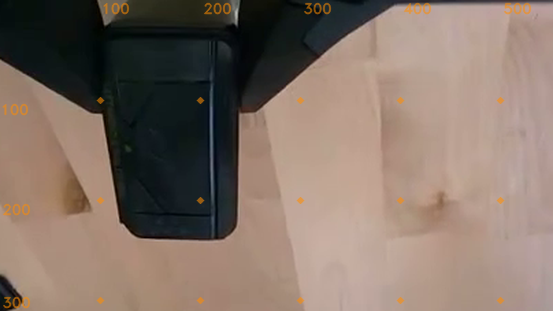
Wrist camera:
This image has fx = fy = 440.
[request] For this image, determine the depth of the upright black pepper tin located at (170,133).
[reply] I'd say 97 mm.
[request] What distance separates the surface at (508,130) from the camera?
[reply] Around 199 mm.
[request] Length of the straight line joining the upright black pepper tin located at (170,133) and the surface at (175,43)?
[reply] 20 mm
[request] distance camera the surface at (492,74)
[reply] Somewhere near 185 mm.
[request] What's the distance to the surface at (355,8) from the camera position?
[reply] It's roughly 63 mm from the lens.
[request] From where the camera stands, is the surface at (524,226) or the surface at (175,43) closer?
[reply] Pretty sure it's the surface at (175,43).
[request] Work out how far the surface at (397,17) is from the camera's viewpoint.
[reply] Maybe 170 mm.
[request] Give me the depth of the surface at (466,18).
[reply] The camera is 172 mm from the surface at (466,18).
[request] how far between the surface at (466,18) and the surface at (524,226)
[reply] approx 115 mm
